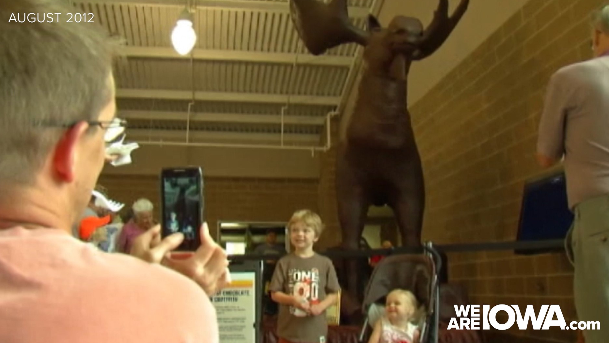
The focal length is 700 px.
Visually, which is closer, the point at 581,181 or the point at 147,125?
the point at 581,181

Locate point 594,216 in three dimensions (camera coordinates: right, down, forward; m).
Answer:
(0.92, 0.14, 2.23)

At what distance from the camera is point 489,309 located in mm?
5194

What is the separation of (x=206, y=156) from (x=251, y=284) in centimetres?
733

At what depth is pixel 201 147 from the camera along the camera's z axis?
10.8m

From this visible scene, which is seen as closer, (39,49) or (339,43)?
(39,49)

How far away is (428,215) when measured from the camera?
22.0 ft

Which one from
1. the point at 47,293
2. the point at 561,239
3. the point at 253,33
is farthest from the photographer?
the point at 253,33

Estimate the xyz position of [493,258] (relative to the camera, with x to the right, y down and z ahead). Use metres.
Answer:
(1.39, 0.64, 5.15)

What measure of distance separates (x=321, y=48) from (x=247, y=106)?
16.7 feet

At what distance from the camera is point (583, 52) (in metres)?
3.92

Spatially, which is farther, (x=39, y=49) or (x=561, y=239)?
(x=561, y=239)

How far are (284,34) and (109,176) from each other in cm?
393

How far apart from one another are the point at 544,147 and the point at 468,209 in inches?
127

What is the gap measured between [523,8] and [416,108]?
239 centimetres

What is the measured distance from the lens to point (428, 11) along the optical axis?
6464 mm

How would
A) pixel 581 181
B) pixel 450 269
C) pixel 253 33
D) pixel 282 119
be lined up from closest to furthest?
pixel 581 181, pixel 450 269, pixel 253 33, pixel 282 119

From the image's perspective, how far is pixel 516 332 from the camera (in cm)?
485

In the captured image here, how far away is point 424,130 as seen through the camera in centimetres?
681

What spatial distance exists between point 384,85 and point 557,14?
1147 mm

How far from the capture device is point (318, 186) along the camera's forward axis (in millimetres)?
10946

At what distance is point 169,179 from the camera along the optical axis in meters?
1.23

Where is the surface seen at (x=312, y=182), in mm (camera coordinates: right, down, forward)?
(126, 172, 11024)
